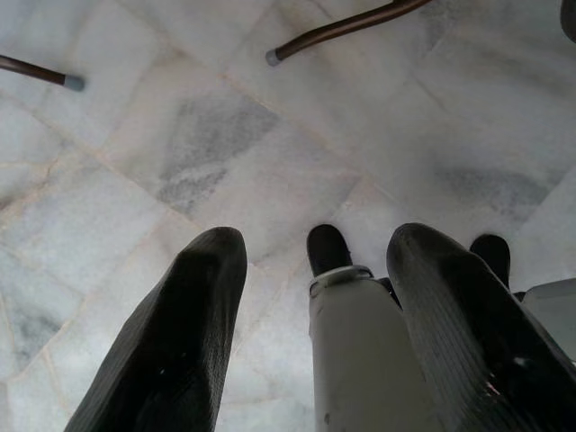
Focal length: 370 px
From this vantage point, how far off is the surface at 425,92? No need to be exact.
~26 inches
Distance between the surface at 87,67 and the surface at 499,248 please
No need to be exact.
~33 inches
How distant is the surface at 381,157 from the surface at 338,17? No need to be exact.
~11 inches
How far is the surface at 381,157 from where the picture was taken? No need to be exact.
~26 inches
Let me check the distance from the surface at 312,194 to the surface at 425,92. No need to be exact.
~11 inches
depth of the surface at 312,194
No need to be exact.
~26 inches
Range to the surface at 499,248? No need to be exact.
~25 inches
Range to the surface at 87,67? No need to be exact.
~27 inches
